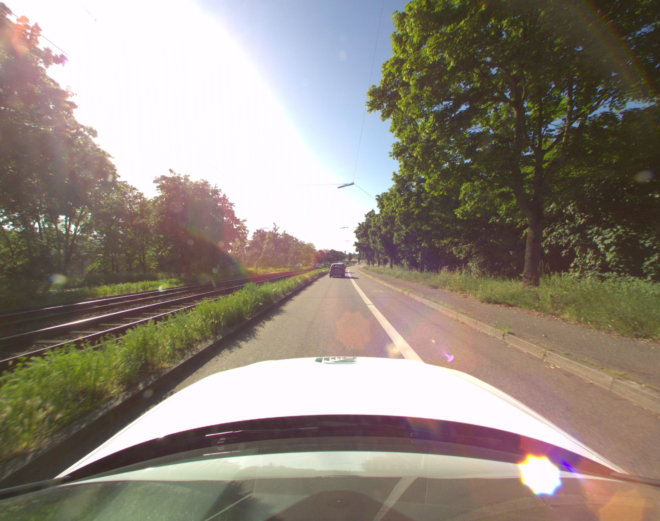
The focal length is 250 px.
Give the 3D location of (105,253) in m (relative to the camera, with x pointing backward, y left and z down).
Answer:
(-30.15, 26.29, -0.84)

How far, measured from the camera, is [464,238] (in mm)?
19542

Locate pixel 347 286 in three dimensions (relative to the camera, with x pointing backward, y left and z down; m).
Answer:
(-16.37, -1.16, 1.66)

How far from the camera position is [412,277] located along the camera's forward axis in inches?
745

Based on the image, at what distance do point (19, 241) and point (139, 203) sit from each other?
10933 millimetres

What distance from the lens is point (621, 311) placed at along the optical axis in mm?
4901

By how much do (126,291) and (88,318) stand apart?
6310mm

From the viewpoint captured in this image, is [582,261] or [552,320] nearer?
[552,320]

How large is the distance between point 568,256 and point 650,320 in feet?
28.0

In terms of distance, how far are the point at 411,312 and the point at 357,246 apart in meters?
36.3

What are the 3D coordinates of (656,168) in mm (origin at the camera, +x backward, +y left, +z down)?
(-8605, -11255, -3108)

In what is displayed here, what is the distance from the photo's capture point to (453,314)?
7301 millimetres

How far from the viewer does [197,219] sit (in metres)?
28.6

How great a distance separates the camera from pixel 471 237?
18421mm

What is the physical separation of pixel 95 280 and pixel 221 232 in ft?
47.8

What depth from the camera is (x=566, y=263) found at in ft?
39.2

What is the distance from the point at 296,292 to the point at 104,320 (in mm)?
7610

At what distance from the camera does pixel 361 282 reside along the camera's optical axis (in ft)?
64.9

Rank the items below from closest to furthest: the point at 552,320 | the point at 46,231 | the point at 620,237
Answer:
the point at 552,320
the point at 620,237
the point at 46,231

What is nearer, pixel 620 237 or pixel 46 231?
pixel 620 237

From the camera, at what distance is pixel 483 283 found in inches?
430

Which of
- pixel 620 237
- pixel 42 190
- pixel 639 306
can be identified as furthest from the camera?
pixel 42 190
